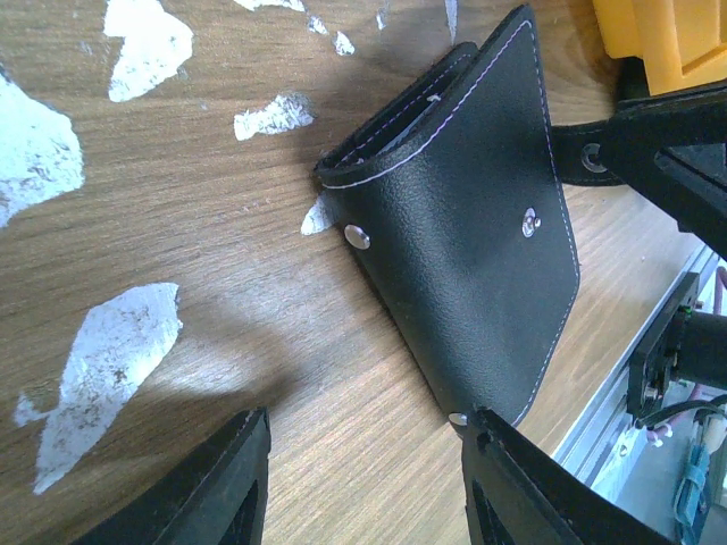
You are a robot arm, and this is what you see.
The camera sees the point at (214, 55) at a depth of 7.9 centimeters.
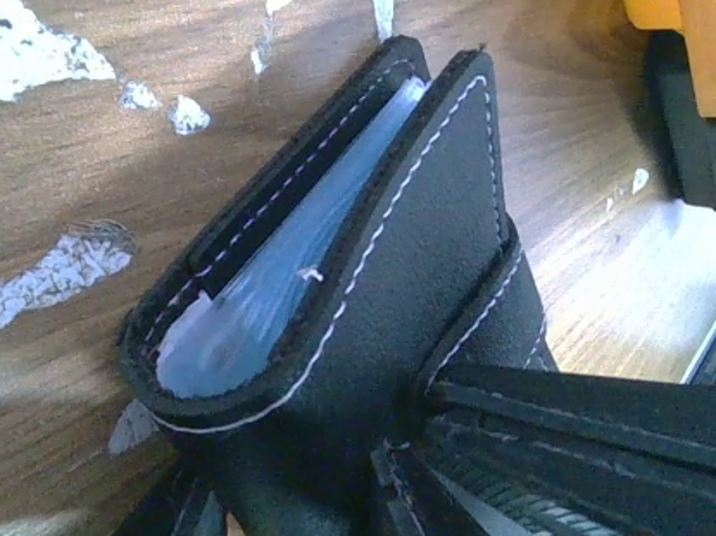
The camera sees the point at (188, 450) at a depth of 7.2 centimeters.
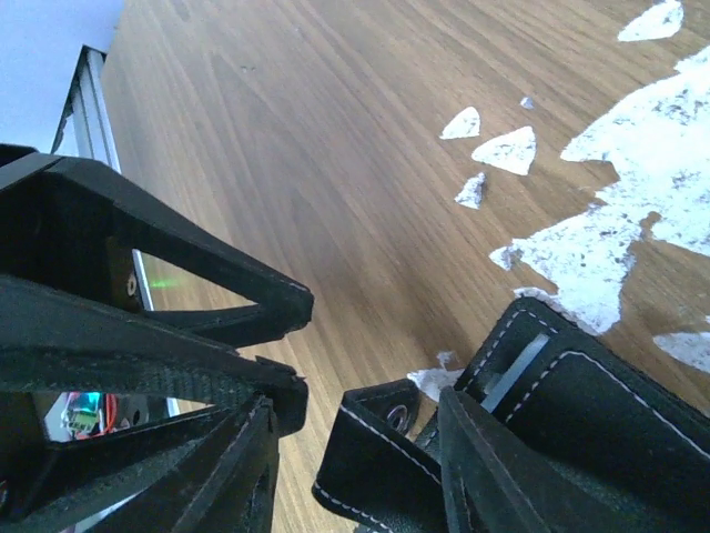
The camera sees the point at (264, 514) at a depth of 9.0 centimeters.
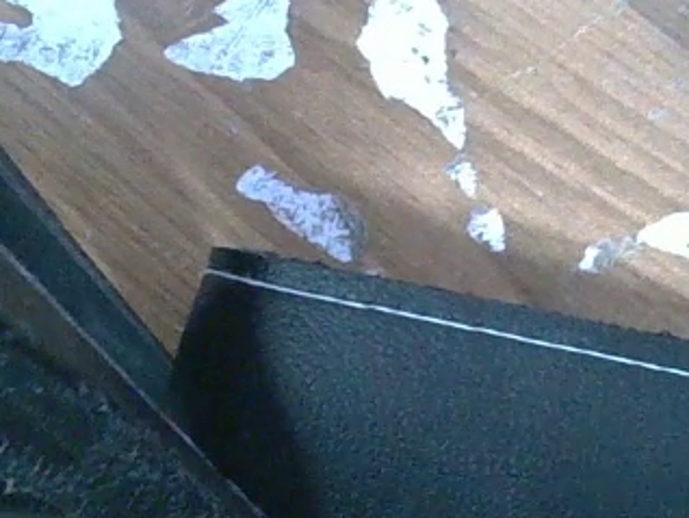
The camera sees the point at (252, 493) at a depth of 9.8 centimeters.
